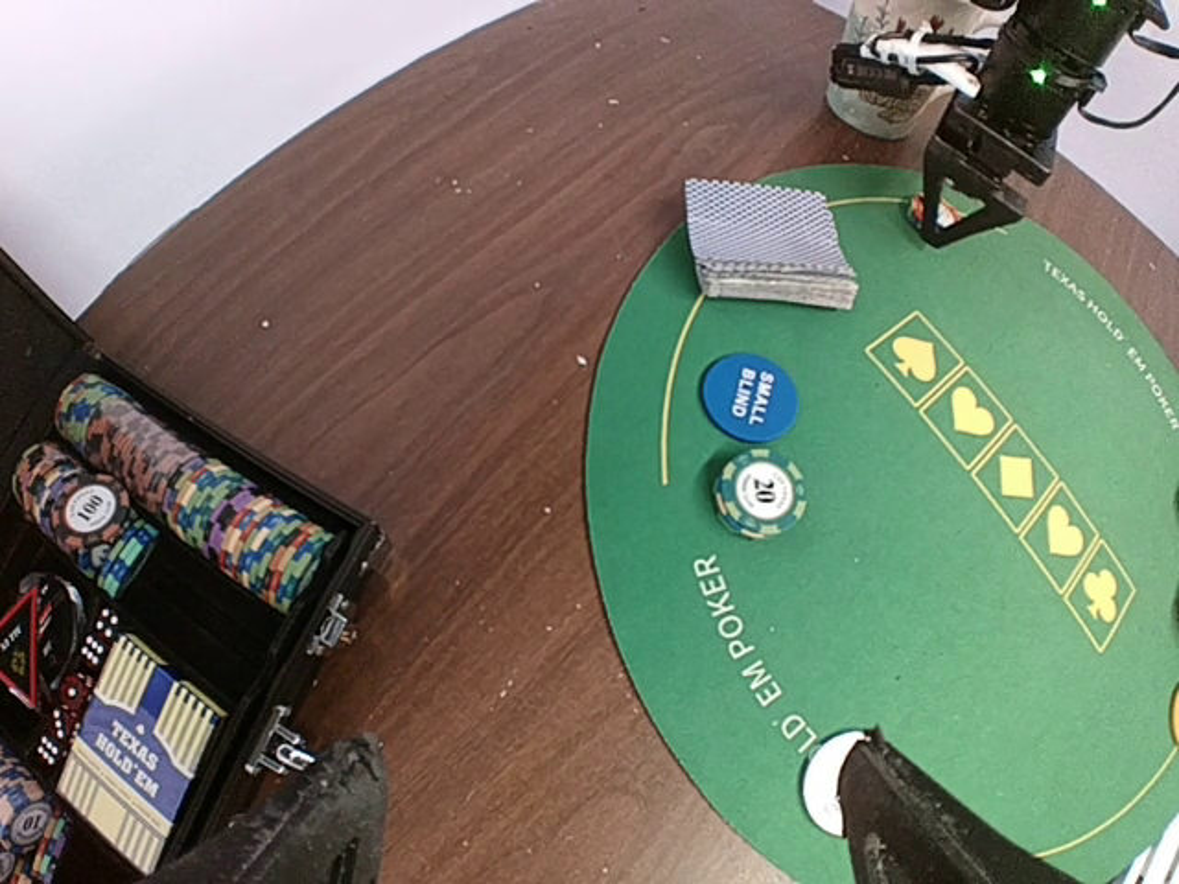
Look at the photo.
Q: Before I do anything, I need to know how wide the blue chip is. Tell me briefly.
A: 4.9 centimetres
